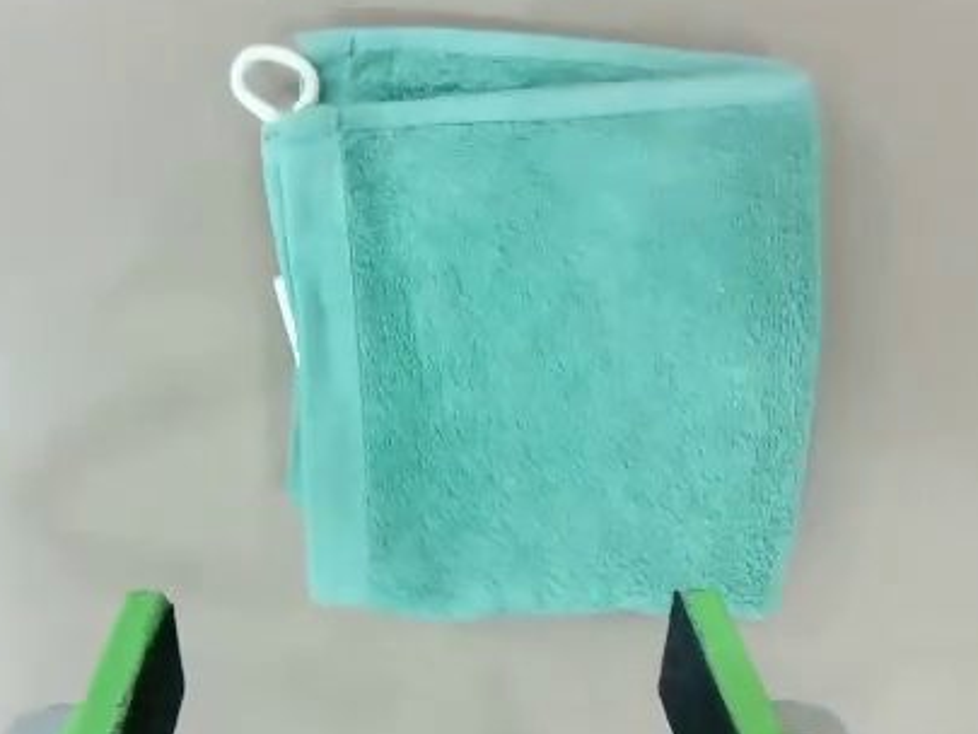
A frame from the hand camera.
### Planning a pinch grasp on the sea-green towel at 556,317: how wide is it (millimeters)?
174 mm.

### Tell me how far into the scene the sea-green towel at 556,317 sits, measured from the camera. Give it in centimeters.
27.5 cm.

